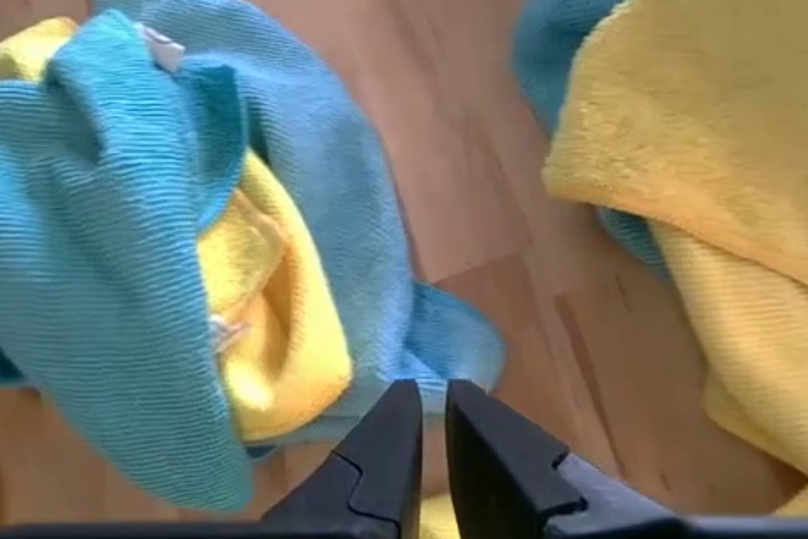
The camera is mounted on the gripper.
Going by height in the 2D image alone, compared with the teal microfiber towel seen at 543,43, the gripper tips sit lower.
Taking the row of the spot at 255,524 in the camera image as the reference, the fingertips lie above it.
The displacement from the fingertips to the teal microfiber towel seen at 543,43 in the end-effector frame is 50mm to the right, 73mm up and 146mm forward.
